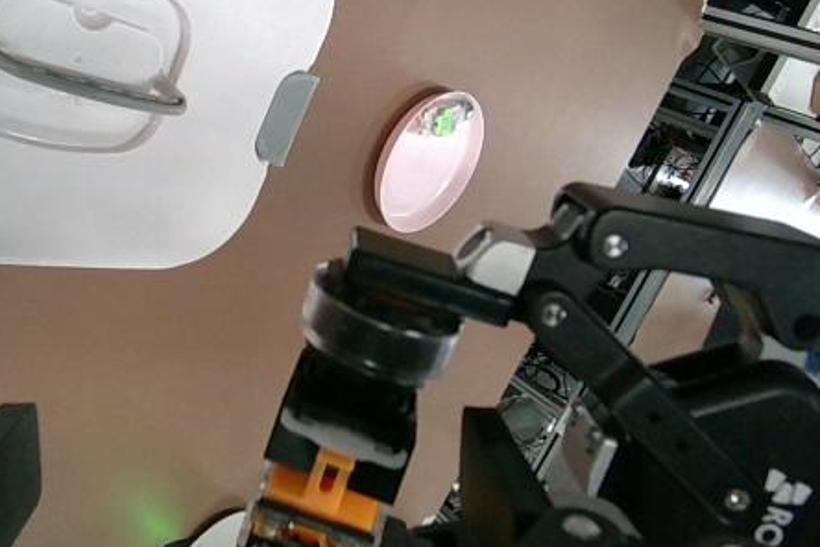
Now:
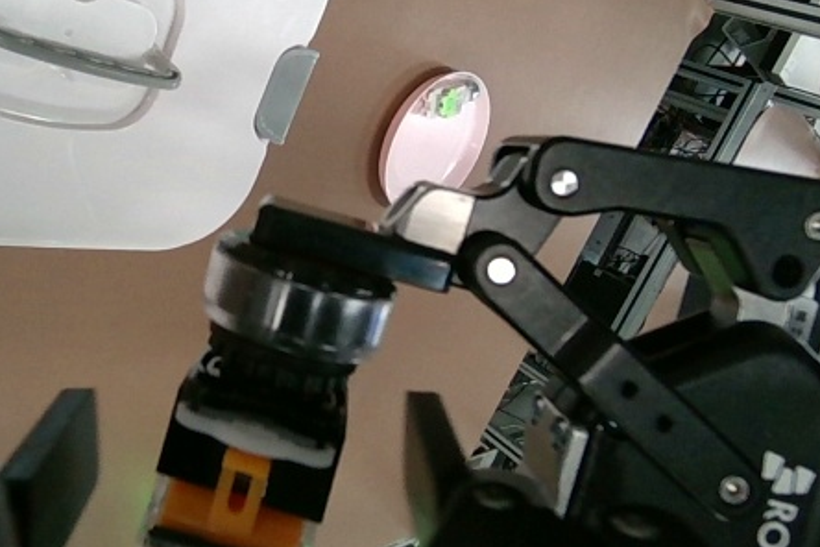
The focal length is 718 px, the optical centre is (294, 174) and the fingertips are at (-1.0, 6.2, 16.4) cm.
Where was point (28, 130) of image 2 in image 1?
[37, 153]
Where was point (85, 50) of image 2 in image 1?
[95, 77]
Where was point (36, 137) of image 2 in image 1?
[44, 160]
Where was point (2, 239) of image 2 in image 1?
[7, 258]
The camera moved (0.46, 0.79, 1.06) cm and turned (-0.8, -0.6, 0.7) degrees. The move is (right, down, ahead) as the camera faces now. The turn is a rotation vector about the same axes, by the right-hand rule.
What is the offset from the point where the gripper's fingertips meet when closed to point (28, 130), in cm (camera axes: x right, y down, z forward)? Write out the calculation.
In image 1: (37, 153)
Lens distortion: small
Corrected for the turn = (37, 153) rotated by (0.8, 0.6, -0.7) degrees = (45, 146)
Parallax in x = 45 − 28 = 17 px
Pixels from centre = 45 − 294 = -249 px
Depth = (focal length × move right − pixels from centre × move ahead) ÷ parallax = (718 × 0.46 − (-249) × 1.06) ÷ 17 = (330.28 − (-263.94)) ÷ 17 = 594.22 ÷ 17 = 35.0 cm
Right of the camera = (x − centre x) × depth ÷ focal length = (28 − 294) × 35.0 ÷ 718 = -13.0 cm
Down from the camera = (y − centre y) × depth ÷ focal length = (130 − 174) × 35.0 ÷ 718 = -2.1 cm
From the fingertips = (right, down, depth) − fingertips = (-13.0, -2.1, 35.0) − (-1.0, 6.2, 16.4) = (-12.0, -8.3, 18.6) cm
Between the fingers? no
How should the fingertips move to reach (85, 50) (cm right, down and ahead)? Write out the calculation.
In image 1: (95, 77)
Lens distortion: small
Corrected for the turn = (95, 77) rotated by (0.8, 0.6, -0.7) degrees = (101, 69)
Parallax in y = 69 − 50 = 19 px
Pixels from centre = 69 − 174 = -105 px
Depth = (focal length × move down − pixels from centre × move ahead) ÷ parallax = (718 × 0.79 − (-105) × 1.06) ÷ 19 = (567.22 − (-111.3)) ÷ 19 = 678.52 ÷ 19 = 35.7 cm
Right of the camera = (x − centre x) × depth ÷ focal length = (85 − 294) × 35.7 ÷ 718 = -10.4 cm
Down from the camera = (y − centre y) × depth ÷ focal length = (50 − 174) × 35.7 ÷ 718 = -6.2 cm
From the fingertips = (right, down, depth) − fingertips = (-10.4, -6.2, 35.7) − (-1.0, 6.2, 16.4) = (-9.4, -12.4, 19.3) cm
Between the fingers? no
